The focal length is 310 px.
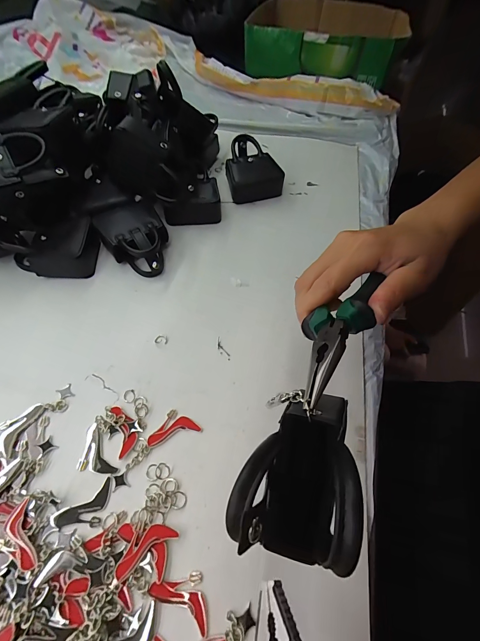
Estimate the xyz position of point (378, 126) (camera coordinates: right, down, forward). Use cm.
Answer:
(25.5, -35.5, 56.9)

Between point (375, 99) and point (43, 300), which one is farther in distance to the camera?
point (375, 99)

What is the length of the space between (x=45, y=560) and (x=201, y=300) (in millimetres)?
256

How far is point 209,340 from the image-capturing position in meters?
0.324

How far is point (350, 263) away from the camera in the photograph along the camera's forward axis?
215mm

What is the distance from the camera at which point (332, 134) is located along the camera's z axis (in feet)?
1.815

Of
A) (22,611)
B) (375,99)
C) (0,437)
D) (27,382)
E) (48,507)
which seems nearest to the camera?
(22,611)

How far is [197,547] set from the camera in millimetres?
228

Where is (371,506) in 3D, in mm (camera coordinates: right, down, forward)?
(105, 149, 243)

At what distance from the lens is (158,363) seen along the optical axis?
1.022 feet

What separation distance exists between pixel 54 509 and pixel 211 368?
169mm

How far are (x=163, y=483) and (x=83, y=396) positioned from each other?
0.114 meters

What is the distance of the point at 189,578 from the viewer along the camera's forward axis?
217mm

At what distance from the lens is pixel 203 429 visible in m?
0.275

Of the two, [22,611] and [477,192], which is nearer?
[22,611]

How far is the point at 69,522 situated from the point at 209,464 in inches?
4.46

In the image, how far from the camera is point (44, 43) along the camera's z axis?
666mm

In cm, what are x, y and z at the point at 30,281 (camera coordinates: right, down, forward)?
(-24.7, -4.6, 36.1)

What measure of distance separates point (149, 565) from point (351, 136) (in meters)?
0.667

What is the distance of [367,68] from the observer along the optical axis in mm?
690

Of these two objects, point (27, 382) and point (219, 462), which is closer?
point (219, 462)

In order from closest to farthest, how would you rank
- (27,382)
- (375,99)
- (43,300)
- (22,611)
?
(22,611)
(27,382)
(43,300)
(375,99)

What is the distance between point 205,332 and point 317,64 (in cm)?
69.9
